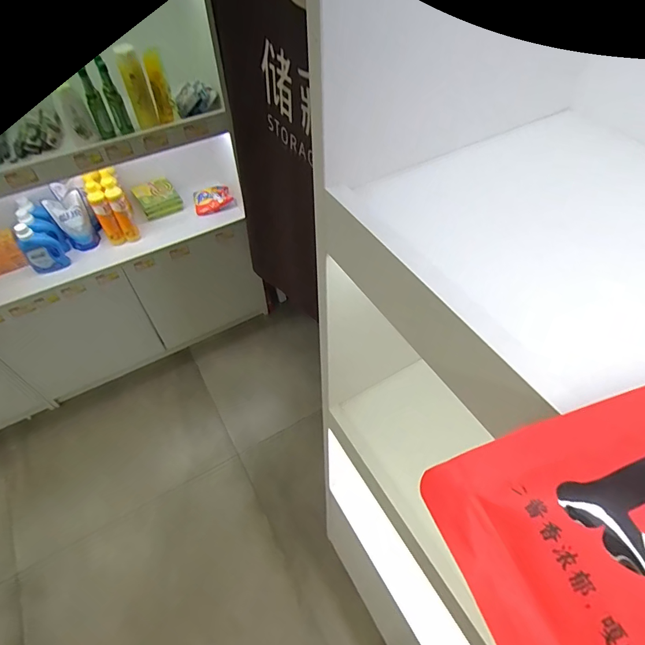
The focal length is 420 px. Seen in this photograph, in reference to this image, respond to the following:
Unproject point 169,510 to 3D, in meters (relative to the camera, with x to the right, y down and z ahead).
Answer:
(-0.562, 0.687, 1.529)

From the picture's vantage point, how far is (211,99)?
1150 mm

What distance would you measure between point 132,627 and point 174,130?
5.044 ft

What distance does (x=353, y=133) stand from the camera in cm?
32.5

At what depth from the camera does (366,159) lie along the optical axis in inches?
13.65

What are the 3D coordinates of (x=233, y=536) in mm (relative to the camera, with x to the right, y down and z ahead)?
(-313, 751, 1464)

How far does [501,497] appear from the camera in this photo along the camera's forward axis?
0.183 metres

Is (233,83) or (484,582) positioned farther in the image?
(233,83)

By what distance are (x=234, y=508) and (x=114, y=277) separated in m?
0.914

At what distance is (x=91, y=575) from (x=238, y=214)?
4.418 ft

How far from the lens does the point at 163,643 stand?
51.97 inches

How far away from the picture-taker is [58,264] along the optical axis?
4.598 ft

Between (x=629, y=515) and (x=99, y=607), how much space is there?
67.61 inches

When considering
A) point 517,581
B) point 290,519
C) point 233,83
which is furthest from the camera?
point 290,519

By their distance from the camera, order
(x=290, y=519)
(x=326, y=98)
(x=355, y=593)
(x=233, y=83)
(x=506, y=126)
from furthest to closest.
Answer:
1. (x=290, y=519)
2. (x=355, y=593)
3. (x=233, y=83)
4. (x=506, y=126)
5. (x=326, y=98)

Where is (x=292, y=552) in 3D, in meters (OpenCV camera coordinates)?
(-0.101, 0.767, 1.389)

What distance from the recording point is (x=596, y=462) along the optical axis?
0.610 feet

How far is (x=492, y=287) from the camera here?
43.5 centimetres

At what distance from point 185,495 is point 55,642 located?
0.561m

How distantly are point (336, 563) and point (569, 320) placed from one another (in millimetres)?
1204

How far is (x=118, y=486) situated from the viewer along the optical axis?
1.567m

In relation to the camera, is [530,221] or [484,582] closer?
[484,582]

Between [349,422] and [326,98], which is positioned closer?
[326,98]
